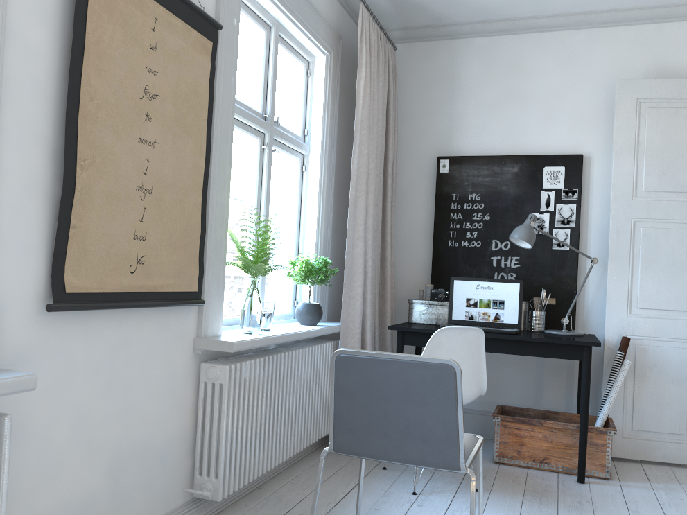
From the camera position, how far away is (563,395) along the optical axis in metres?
3.99

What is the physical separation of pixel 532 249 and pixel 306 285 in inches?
60.3

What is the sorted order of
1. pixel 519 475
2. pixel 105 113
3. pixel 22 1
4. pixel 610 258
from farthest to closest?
1. pixel 610 258
2. pixel 519 475
3. pixel 105 113
4. pixel 22 1

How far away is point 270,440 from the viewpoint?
2848 millimetres

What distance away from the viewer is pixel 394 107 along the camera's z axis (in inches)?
170

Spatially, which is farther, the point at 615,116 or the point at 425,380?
the point at 615,116

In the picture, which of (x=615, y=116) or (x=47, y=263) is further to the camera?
(x=615, y=116)

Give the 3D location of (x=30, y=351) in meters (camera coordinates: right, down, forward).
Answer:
(-0.87, 0.26, 1.71)

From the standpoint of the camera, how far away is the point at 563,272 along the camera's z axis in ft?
13.0

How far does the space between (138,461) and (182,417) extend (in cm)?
28

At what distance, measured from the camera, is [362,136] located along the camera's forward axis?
3689 mm

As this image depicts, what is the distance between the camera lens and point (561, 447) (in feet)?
11.2

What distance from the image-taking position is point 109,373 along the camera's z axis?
2.01m

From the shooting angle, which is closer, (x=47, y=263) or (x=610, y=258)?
(x=47, y=263)

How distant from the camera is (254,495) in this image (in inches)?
111

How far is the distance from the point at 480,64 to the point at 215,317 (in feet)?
9.07

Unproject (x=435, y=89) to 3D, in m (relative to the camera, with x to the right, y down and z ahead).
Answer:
(0.65, -1.19, 4.38)

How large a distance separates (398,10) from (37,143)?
3.00m

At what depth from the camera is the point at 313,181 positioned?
145 inches

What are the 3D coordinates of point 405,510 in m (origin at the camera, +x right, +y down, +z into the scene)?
(0.28, 1.13, 2.73)

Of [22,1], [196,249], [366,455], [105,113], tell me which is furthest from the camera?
[196,249]

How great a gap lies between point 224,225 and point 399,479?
5.26 ft

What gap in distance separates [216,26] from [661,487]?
125 inches
